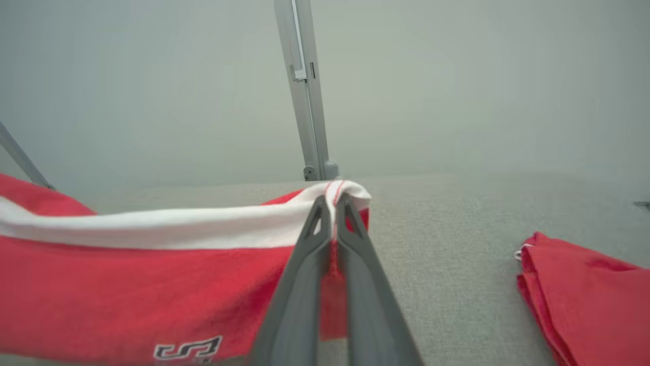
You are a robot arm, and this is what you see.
| the surface at 458,210 depth from viewpoint | 314 mm |
| the surface at 150,89 distance from the surface at 458,210 | 760 mm |
| the surface at 494,83 distance from the surface at 184,50 | 720 mm |
